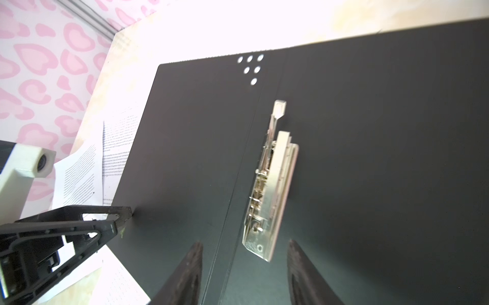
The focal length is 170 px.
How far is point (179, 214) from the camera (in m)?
0.212
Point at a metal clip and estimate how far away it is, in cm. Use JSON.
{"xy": [274, 172], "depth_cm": 14.2}
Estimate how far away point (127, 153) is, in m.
0.314
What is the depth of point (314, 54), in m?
0.174
